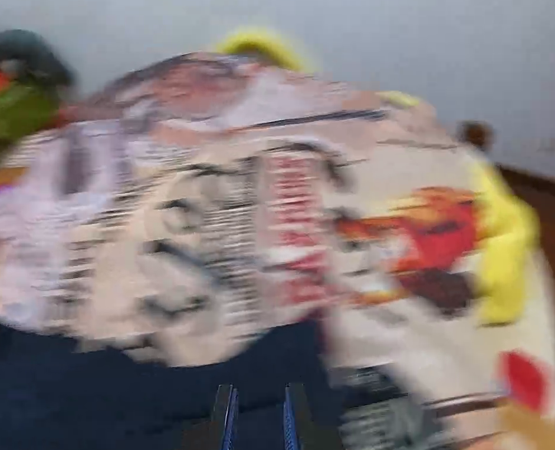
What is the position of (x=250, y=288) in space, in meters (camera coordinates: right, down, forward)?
(-0.022, 0.052, 0.291)

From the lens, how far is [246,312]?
28.3 centimetres

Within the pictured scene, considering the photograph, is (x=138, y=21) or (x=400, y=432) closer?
(x=400, y=432)

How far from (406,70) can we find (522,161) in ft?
2.23

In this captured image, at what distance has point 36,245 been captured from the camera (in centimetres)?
40.1

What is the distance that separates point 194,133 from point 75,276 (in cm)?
32.1

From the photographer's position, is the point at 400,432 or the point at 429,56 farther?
the point at 429,56

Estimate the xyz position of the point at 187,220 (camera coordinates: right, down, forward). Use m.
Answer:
(-0.085, -0.006, 0.335)

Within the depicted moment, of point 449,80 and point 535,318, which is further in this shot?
point 449,80

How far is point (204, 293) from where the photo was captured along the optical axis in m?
0.30

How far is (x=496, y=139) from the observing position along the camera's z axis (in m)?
1.35

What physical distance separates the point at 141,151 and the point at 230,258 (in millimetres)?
346

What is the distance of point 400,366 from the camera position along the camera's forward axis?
0.716 ft

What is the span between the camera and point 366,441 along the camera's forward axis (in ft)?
0.55

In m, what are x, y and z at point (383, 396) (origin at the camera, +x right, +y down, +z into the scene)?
(0.066, 0.101, 0.194)

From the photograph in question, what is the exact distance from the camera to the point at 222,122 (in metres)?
0.60

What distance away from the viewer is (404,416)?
18.2 cm

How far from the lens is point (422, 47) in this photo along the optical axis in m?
1.19

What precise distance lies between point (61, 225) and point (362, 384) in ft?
1.32

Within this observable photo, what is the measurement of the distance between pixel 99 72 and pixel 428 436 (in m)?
1.80

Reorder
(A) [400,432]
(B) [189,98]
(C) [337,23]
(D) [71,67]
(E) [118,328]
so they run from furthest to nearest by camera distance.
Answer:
(D) [71,67], (C) [337,23], (B) [189,98], (E) [118,328], (A) [400,432]

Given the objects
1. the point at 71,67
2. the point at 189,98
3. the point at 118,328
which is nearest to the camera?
the point at 118,328

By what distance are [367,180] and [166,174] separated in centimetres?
23.9
